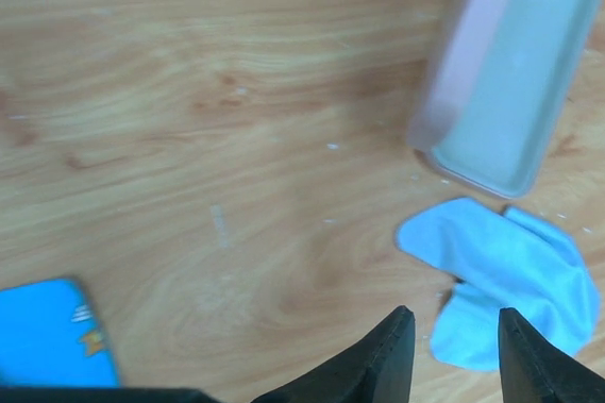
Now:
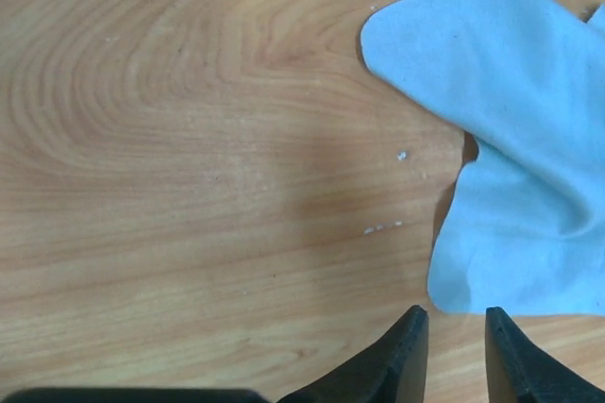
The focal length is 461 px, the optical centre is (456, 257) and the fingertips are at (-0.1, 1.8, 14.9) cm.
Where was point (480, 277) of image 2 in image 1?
[460, 341]
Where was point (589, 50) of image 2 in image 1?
[508, 229]
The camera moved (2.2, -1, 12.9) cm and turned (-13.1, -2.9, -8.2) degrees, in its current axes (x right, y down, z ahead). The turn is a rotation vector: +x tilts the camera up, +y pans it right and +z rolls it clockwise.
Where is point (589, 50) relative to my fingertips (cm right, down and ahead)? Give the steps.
Match in image 1: (508, 229)
Lens distortion: small
Corrected for the turn = (508, 229) rotated by (13.1, 2.9, 8.2) degrees = (546, 130)
Disparity in y = 130 - 50 = 80 px
Pixels from centre = 130 - 257 = -127 px
Depth = (focal length · move down - pixels from centre · move ahead) / disparity = (461 · (-1) - (-127) · 12.9) / 80 = (-461 - (-1638.3)) / 80 = 1177.3 / 80 = 14.7 cm
Right of the camera = (x - centre x) · depth / focal length = (589 - 456) · 14.7 / 461 = 4.2 cm
Down from the camera = (y - centre y) · depth / focal length = (50 - 257) · 14.7 / 461 = -6.6 cm
From the fingertips = (right, down, depth) - fingertips = (4.2, -6.6, 14.7) - (-0.1, 1.8, 14.9) = (4.3, -8.4, -0.2) cm
Would closing now pinch that exact spot? no
